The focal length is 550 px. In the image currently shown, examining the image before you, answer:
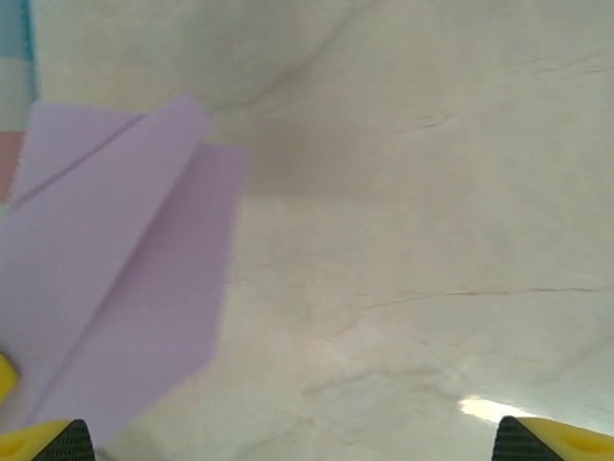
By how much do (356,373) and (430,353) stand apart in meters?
0.054

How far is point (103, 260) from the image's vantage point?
0.718 ft

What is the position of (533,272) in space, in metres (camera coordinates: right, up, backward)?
(0.096, -0.018, -0.233)

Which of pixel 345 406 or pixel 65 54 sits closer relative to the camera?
pixel 345 406

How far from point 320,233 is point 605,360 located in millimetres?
158

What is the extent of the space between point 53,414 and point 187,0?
0.289 metres

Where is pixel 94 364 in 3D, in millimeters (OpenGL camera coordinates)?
(-89, -56, -221)

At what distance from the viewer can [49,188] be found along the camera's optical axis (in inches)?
8.56

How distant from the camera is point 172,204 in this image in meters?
0.231

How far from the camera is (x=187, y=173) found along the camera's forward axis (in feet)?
0.767

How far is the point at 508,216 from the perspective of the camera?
23.8 centimetres

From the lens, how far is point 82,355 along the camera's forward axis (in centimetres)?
22.0

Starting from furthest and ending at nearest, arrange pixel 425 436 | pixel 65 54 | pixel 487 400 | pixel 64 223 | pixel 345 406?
pixel 65 54 > pixel 345 406 > pixel 425 436 > pixel 487 400 > pixel 64 223

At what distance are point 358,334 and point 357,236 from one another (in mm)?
56

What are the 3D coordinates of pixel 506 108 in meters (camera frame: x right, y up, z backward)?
(0.084, 0.051, -0.233)

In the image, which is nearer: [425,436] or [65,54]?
[425,436]

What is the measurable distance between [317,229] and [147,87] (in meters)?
0.210

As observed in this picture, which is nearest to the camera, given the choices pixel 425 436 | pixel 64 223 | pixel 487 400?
pixel 64 223

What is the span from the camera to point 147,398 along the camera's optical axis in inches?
8.91

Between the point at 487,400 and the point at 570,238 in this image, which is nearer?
the point at 570,238

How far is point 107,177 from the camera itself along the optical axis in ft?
0.721

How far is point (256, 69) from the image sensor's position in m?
0.340

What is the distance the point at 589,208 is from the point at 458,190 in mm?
56
